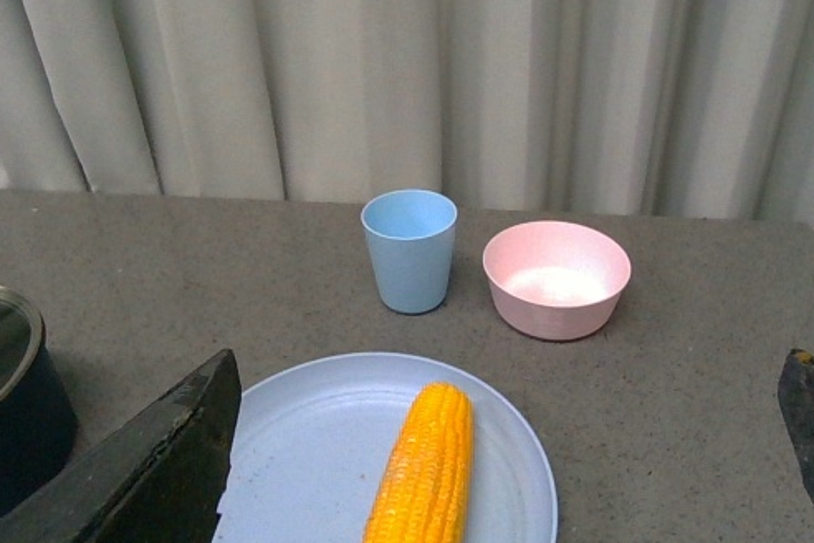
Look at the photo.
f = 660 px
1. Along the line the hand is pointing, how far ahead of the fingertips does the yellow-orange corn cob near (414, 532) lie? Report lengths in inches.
Approximately 5.0 in.
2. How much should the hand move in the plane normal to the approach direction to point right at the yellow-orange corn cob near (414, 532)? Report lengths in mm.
Left 22 mm, then down 226 mm.
